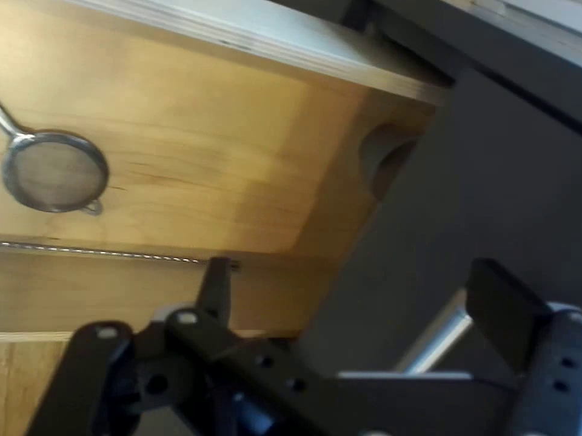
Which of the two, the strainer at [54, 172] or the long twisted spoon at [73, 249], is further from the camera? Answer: long twisted spoon
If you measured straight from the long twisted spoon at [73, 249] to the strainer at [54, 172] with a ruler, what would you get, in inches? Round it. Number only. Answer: 3
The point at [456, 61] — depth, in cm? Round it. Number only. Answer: 29
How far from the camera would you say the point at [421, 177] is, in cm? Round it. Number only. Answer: 28
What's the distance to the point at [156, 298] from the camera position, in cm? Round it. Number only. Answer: 40
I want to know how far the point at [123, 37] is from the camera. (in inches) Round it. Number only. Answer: 12
